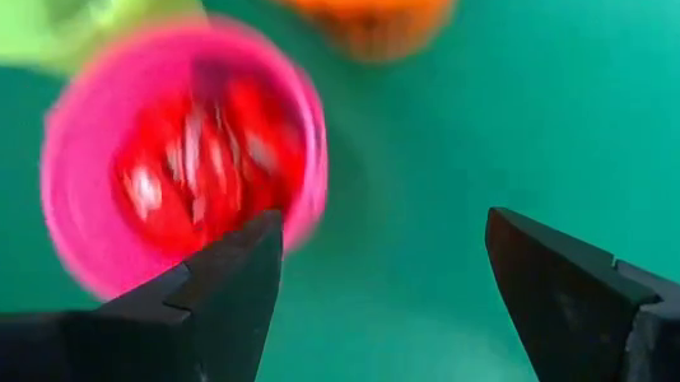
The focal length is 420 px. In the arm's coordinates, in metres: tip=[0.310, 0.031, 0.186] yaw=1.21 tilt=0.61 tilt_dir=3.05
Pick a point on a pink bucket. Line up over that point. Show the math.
Pink bucket: at (181, 154)
Going straight down, the gripper lands at: (417, 243)
Error right in the picture ≈ -0.143 m
Error up in the picture ≈ 0.053 m
Picture right, in the arm's axes = (cos(yaw), sin(yaw)) = (cos(1.21), sin(1.21)) = (0.353, 0.936)
Picture up, in the arm's axes = (-sin(yaw), cos(yaw)) = (-0.936, 0.353)
Move = error right × picture right + error up × picture up = -0.143 × (0.353, 0.936) + 0.053 × (-0.936, 0.353) = (-0.100, -0.115) m
New position = tip + move = (0.310, 0.031) + (-0.100, -0.115) = (0.210, -0.084) m
Length of the move = √((-0.100)² + (-0.115)²) = 0.152 m
Already lined up (within 0.02 m)? 0.152 ≥ 0.02, so no
